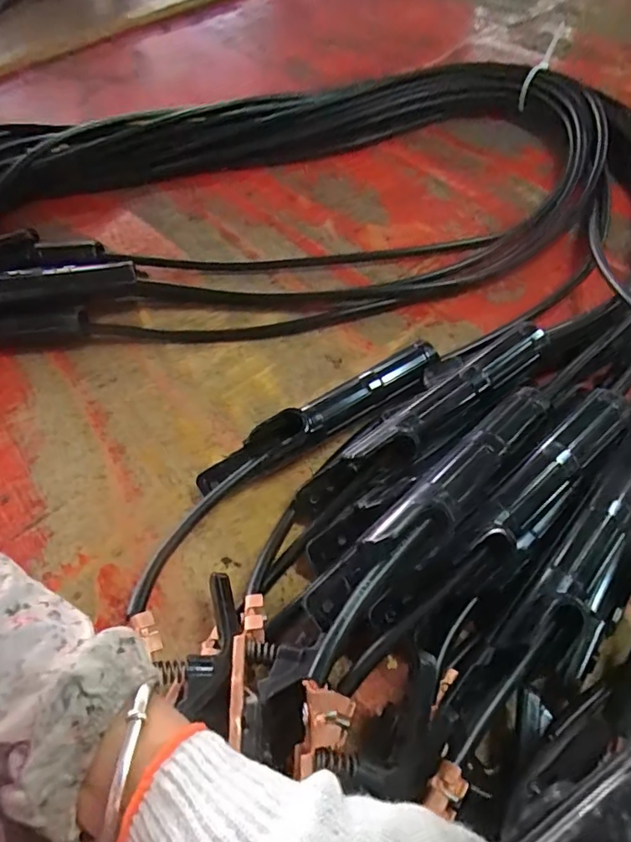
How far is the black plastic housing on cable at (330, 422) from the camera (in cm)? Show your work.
Edge pixels: (196, 480), (438, 355)
Real size ≈ 19.1 cm
Size in the image = √((438 - 196)² + (480 - 355)²) = 272 px
Focal length ≈ 540 px
Distance from the camera = focal length · real size / size in the image = 540 · 19.1 / 272 = 37.9 cm
